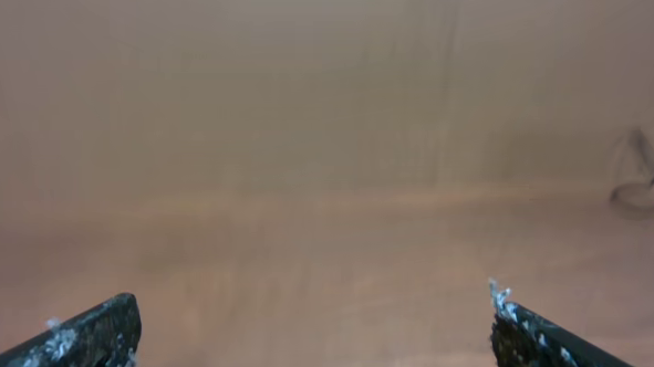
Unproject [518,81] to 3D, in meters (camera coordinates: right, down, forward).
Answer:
(0.336, -0.179, 0.633)

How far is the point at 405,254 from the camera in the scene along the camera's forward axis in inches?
18.84

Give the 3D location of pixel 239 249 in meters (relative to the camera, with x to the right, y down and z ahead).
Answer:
(-0.119, 0.090, 0.488)

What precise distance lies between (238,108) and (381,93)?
0.776ft

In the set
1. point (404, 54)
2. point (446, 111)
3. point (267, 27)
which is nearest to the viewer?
point (267, 27)

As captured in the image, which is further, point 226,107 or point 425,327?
point 226,107

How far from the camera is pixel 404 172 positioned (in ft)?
2.172

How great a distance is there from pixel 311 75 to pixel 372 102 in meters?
0.111

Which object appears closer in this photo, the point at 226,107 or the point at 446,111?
the point at 226,107

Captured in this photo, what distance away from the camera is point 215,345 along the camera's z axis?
335 millimetres

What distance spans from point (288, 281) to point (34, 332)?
25.7 cm

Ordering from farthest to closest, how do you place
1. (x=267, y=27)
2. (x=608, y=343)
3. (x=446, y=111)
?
(x=446, y=111), (x=267, y=27), (x=608, y=343)

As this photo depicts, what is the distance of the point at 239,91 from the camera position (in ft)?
1.872

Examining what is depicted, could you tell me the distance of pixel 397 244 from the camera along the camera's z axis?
0.502 metres

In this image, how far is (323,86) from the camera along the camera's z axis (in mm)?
587

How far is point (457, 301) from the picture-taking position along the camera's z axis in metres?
0.393

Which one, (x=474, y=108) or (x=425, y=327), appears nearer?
(x=425, y=327)

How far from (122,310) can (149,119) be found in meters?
0.549

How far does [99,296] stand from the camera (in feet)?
1.300

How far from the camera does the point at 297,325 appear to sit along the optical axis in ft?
1.176

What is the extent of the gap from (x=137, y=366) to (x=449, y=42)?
608 millimetres

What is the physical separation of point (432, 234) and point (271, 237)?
23.3cm

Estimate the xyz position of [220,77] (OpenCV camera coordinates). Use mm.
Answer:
(-165, -164, 559)
